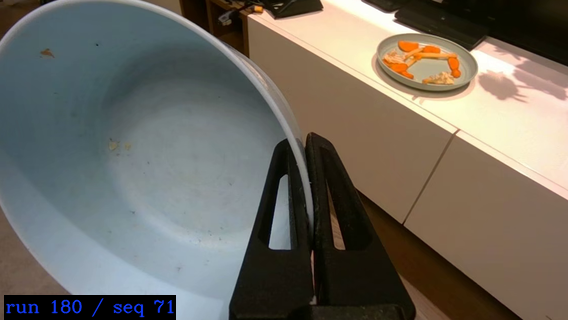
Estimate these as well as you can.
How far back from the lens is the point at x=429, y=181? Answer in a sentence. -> The camera is separated from the point at x=429, y=181 by 661 mm.
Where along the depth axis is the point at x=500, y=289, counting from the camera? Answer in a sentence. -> Along the camera's viewing axis, the point at x=500, y=289 is 659 mm out.
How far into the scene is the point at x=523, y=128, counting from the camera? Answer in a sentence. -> The camera is separated from the point at x=523, y=128 by 583 mm.
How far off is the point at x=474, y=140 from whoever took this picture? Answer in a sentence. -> The point at x=474, y=140 sits 561 mm from the camera.
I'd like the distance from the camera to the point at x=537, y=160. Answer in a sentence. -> Measured from the camera, the point at x=537, y=160 is 534 mm away.
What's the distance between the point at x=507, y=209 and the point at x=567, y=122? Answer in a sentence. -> The actual distance between the point at x=507, y=209 and the point at x=567, y=122 is close to 198 mm.
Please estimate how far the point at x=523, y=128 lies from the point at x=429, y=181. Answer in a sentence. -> Between the point at x=523, y=128 and the point at x=429, y=181, the distance is 180 mm.
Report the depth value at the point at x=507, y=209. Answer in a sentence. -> From the viewpoint of this photo, the point at x=507, y=209 is 563 mm away.
